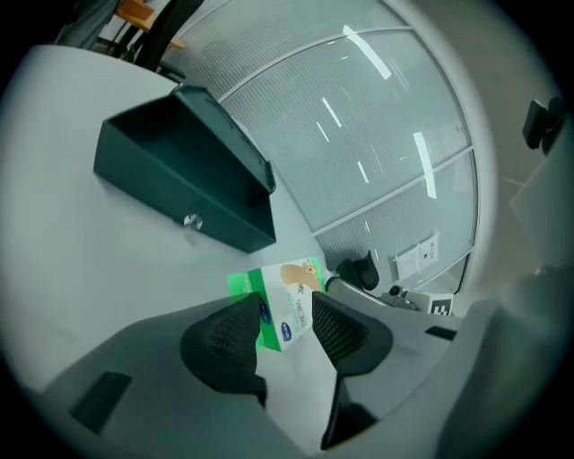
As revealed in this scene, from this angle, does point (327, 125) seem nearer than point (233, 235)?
No

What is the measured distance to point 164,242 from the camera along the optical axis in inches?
4.56

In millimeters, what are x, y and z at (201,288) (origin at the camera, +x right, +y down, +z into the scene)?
(-97, 68, 132)

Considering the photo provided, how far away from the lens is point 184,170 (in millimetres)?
176

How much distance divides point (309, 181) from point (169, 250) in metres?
0.85

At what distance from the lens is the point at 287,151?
0.79 metres

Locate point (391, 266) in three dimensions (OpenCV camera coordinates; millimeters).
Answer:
(958, 347, 1042)

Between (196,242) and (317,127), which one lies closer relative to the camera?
(196,242)

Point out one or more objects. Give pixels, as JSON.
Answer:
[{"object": "table", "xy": [134, 242]}]

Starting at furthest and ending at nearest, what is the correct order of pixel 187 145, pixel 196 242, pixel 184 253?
1. pixel 187 145
2. pixel 196 242
3. pixel 184 253

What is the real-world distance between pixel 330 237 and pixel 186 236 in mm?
961

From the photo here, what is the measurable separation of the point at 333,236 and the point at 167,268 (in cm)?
99.4

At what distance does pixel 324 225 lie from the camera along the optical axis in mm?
957

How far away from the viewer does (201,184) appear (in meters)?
0.20

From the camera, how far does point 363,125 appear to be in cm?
66.4

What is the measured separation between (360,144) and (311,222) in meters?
0.62

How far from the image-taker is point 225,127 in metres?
0.21

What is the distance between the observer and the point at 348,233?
38.01 inches
